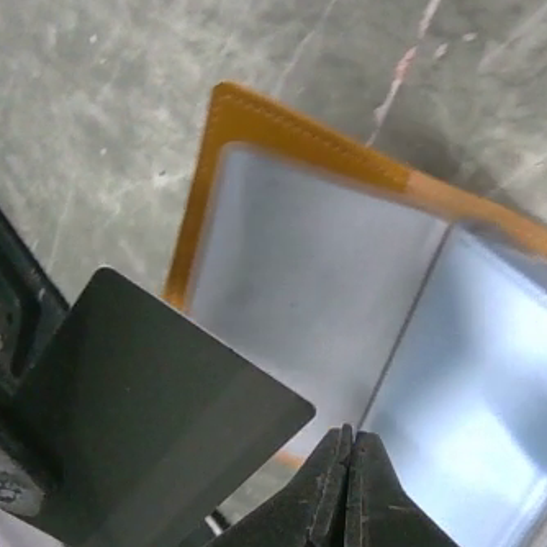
Operator: Is the grey credit card thinner than 1 inch in width?
Robot: Nope.
Operator: Assuming the grey credit card stays put, should the orange cover @ (x=253, y=122) be carried down or up in the picture to reach it?
Robot: down
Operator: Which way should someone move the grey credit card so it appears centred left-to-right in the photo, with the camera unchanged?
Robot: right
Operator: For the grey credit card to end up at the orange cover @ (x=253, y=122), does it shift right or left?
Robot: right
